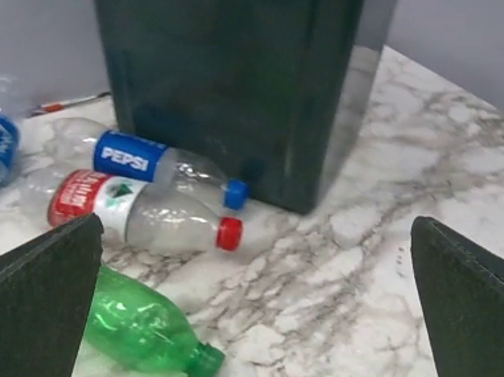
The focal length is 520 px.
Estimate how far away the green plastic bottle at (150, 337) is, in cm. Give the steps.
Real size ~ 5.6 cm
Edge pixels: (135, 369), (169, 301)
Size in pixels = sqrt((169 - 135)**2 + (369 - 301)**2) = 76 px
Distance = focal length * real size / size in pixels = 520 * 5.6 / 76 = 38.3 cm
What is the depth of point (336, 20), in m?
0.426
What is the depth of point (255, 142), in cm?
53.3
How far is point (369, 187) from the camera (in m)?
0.638
